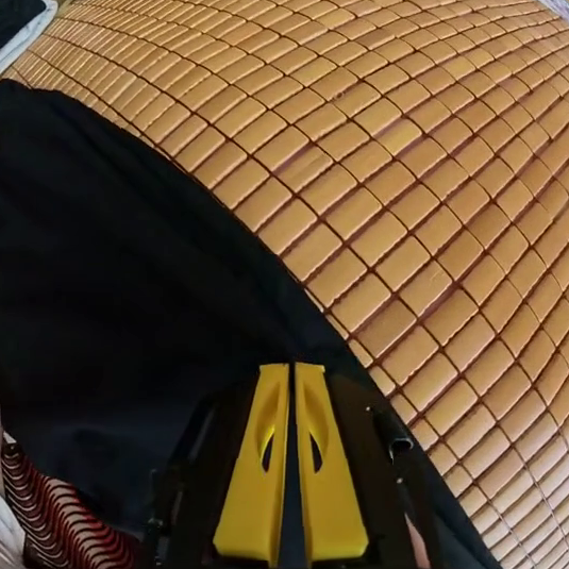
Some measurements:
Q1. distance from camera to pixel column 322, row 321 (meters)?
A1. approx. 0.206 meters

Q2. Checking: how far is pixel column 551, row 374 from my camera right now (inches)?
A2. approx. 7.2 inches

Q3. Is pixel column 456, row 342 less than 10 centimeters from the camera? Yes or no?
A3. no

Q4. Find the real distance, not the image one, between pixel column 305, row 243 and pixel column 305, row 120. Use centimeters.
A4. approx. 11.5 centimeters

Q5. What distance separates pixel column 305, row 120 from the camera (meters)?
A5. approx. 0.247 meters

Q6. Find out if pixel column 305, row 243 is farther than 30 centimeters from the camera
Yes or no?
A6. no

